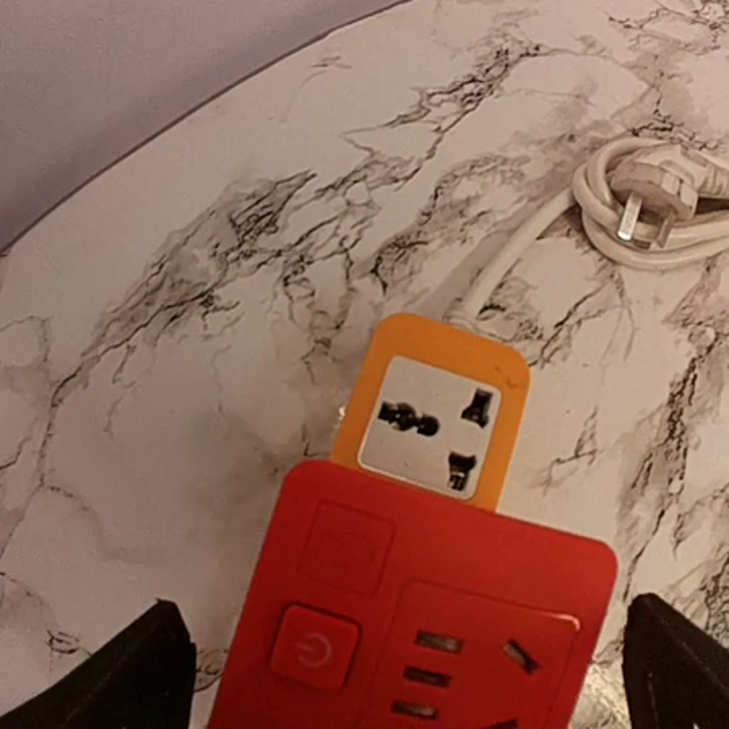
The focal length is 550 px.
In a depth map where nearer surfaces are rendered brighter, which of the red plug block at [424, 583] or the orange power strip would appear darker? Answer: the orange power strip
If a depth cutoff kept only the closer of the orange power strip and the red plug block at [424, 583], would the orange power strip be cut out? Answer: yes
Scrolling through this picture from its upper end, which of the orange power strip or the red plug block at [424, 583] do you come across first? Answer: the orange power strip
